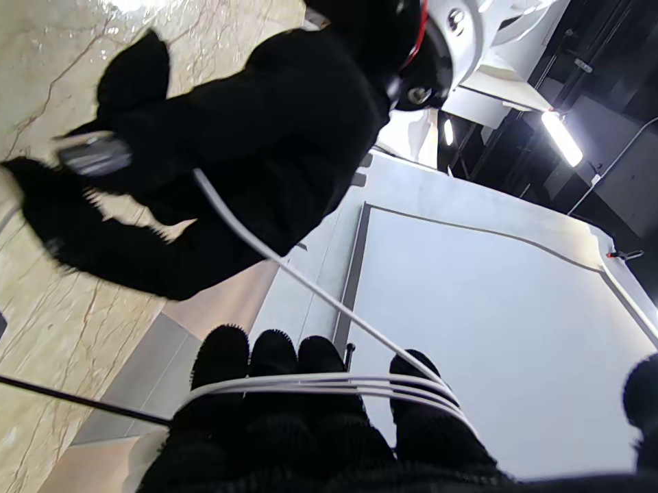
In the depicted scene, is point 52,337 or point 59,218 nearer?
point 59,218

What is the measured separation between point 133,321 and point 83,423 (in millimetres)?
127

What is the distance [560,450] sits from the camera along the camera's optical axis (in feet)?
2.17

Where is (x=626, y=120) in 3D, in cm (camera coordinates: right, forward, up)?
(255.0, 308.9, 108.0)

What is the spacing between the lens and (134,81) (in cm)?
12.9

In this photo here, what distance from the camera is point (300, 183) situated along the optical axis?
0.14 meters

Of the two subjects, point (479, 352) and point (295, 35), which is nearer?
point (295, 35)

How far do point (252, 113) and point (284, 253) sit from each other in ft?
0.16

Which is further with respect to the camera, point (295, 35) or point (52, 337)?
point (52, 337)

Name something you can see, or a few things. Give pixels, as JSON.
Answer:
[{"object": "cable", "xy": [315, 385]}]

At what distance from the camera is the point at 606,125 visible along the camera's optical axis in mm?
3295

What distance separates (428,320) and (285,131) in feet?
2.50

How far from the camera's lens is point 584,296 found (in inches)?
41.46

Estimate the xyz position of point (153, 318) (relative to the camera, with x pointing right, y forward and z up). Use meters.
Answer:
(-0.256, 0.556, -0.105)

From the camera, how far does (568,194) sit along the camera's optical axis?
365.8cm

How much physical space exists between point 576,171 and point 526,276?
3162 mm

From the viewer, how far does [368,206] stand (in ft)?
3.83

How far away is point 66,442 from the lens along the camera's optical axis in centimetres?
42.4
